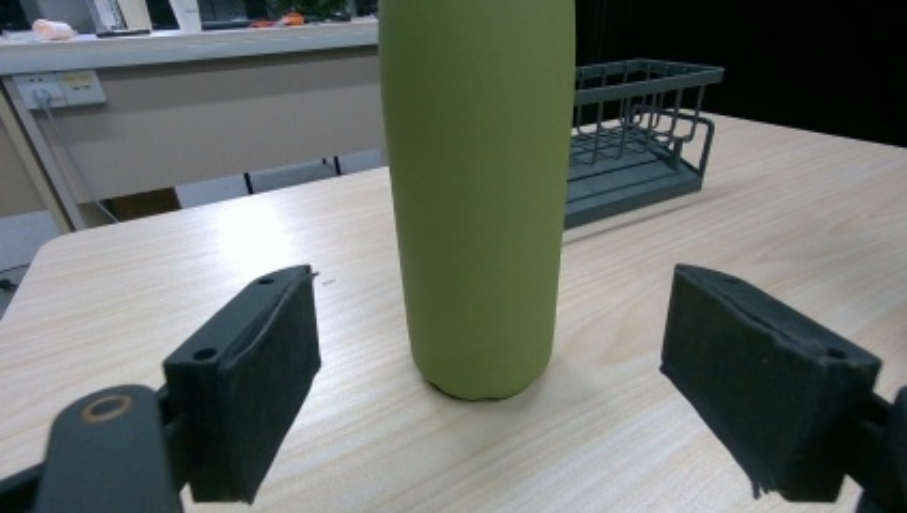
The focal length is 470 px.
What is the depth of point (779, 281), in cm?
30.0
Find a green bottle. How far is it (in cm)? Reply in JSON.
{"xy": [478, 54], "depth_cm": 14.2}
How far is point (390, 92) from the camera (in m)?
0.160
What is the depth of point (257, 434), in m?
0.075
